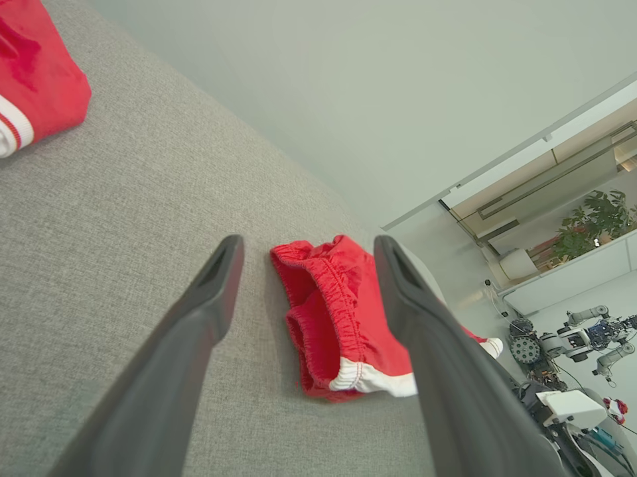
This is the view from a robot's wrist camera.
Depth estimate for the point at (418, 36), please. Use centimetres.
60.6cm.
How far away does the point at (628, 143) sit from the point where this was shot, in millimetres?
3279mm.
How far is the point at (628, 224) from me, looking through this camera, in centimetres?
379.5cm.
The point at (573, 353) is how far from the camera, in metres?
2.541m.
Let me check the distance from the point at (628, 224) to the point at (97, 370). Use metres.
5.179m.
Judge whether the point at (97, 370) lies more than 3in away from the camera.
Yes.
